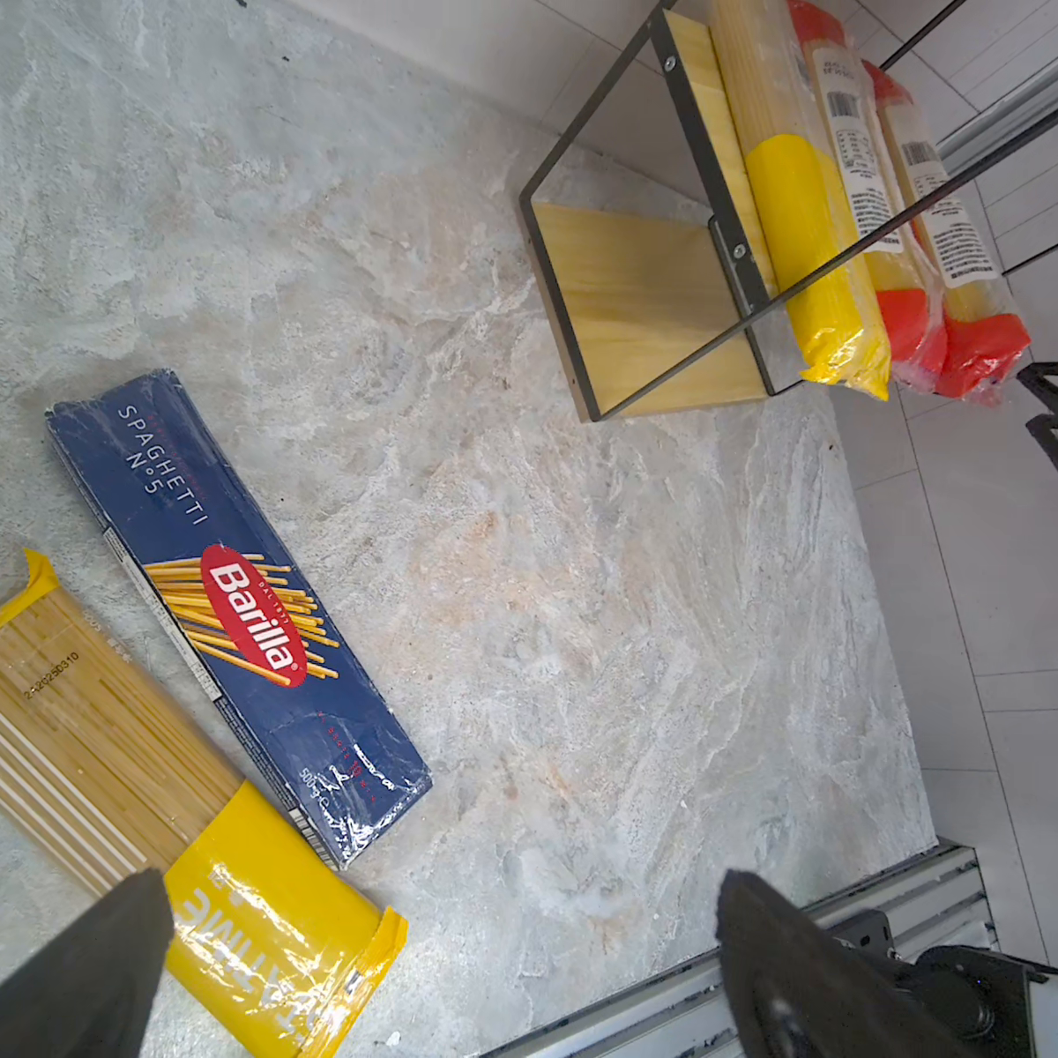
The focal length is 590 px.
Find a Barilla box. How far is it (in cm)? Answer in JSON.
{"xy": [191, 538], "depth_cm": 31.2}
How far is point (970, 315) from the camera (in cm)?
42.4
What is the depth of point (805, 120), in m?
0.391
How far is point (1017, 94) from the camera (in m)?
0.645
